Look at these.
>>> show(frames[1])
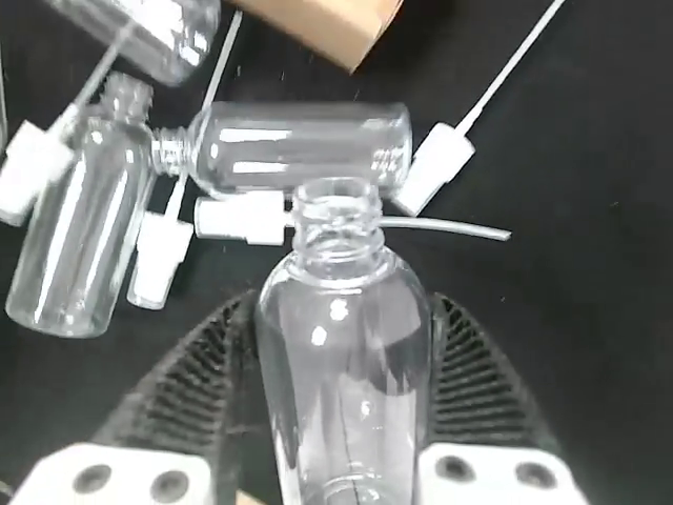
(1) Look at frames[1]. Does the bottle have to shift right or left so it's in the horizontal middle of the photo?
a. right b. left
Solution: a
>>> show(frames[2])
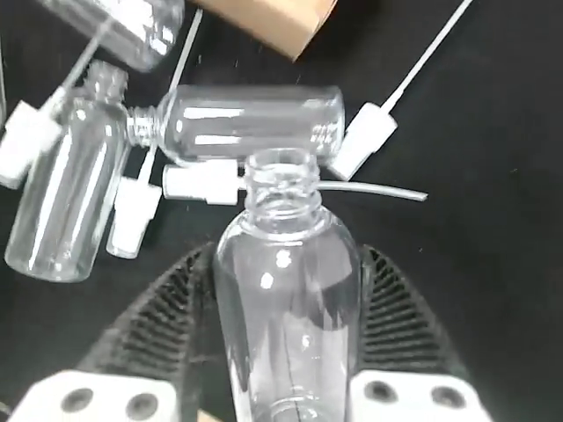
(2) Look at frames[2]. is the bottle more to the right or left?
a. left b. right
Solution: a
